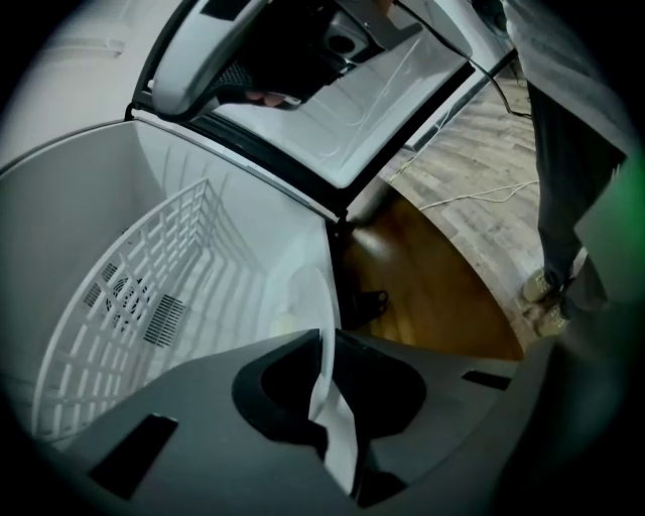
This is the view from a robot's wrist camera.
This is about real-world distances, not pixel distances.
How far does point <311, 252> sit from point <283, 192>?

The segment joining point <283, 192> and point <311, 252> has a length of 115 mm.

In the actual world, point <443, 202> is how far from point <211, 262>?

The actual distance between point <443, 202> and point <211, 262> is close to 1255 mm.

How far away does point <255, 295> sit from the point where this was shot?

The camera is separated from point <255, 295> by 312 mm.

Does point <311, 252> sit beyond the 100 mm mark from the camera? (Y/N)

Y.

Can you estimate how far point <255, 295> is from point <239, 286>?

The real-world distance between point <239, 286> and point <255, 295> is approximately 40 mm.

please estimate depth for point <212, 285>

In this image, the depth of point <212, 285> is roughly 264 mm.

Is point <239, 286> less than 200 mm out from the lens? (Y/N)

N.

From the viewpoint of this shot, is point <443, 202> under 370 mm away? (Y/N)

N.

